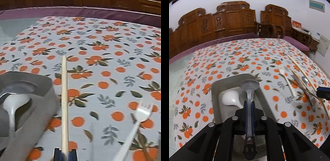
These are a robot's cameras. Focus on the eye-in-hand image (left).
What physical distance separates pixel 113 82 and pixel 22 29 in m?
0.48

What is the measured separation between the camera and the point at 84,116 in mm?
291

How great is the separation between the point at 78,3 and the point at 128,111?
1.22 m

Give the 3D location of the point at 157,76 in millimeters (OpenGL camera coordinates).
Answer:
(172, 13, -366)

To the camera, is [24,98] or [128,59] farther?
[128,59]

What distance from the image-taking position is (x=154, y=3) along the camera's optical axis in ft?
3.53

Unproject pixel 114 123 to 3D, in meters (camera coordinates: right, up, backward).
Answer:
(0.055, -0.068, -0.276)

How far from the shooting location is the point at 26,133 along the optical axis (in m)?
0.22

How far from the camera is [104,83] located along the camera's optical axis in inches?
13.96

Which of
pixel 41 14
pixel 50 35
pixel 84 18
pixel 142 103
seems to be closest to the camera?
pixel 142 103

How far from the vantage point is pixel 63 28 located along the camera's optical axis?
620mm

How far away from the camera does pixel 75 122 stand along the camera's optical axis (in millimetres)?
281

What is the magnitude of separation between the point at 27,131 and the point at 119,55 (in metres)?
0.31

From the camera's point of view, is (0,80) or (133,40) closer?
(0,80)

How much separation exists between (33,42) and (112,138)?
409 millimetres

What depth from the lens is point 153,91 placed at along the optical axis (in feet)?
1.08

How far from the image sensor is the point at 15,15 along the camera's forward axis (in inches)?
51.47

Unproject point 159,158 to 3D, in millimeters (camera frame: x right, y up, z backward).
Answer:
(116, -106, -216)

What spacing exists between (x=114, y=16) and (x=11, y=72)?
0.90 m

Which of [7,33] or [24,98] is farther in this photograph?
[7,33]

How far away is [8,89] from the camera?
32.0 cm

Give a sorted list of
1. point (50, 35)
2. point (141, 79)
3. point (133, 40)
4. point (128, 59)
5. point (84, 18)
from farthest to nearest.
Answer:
point (84, 18)
point (50, 35)
point (133, 40)
point (128, 59)
point (141, 79)

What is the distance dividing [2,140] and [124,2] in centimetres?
121.8
